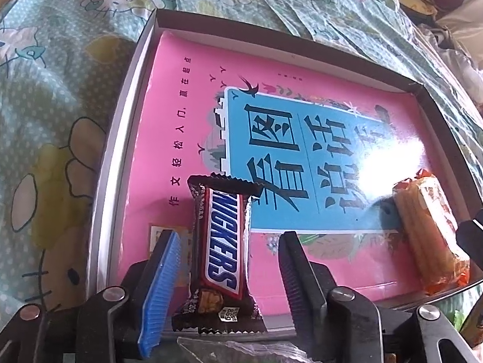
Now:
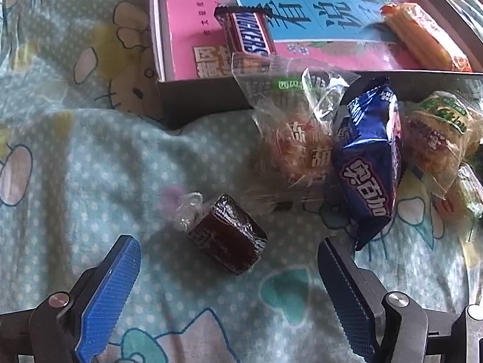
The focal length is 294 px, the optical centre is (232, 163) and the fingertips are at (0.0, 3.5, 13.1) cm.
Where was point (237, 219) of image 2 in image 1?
out of view
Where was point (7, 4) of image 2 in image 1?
out of view
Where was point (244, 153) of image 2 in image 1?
out of view
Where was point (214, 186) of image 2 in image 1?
out of view
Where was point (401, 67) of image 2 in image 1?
[395, 277]
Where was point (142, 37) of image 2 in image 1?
[94, 183]
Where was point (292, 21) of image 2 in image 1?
[286, 196]
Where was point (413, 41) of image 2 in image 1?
[419, 236]
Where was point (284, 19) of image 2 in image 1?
[277, 192]
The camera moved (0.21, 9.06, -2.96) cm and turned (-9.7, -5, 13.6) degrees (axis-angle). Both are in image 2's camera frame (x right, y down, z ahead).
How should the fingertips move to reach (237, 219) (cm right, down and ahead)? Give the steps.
In image 1: out of view, so can't triangulate
Depth by eye ≈ 11.9 cm
Right of the camera = (x - centre x) × depth / focal length = (237 - 232) × 11.9 / 294 = 0.2 cm
Down from the camera = (y - centre y) × depth / focal length = (219 - 163) × 11.9 / 294 = 2.3 cm
Offset = (right, down, depth) - fingertips = (0.2, 2.3, 11.9) - (0.0, 3.5, 13.1) = (0.2, -1.2, -1.2) cm
Between the fingers? maybe
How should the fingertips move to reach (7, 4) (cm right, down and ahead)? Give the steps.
In image 1: out of view, so can't triangulate
Depth by eye ≈ 17.2 cm
Right of the camera ≈ -19.7 cm
Down from the camera ≈ -14.0 cm
Offset = (right, down, depth) - fingertips = (-19.7, -14.0, 17.2) - (0.0, 3.5, 13.1) = (-19.7, -17.5, 4.1) cm
Between the fingers? no
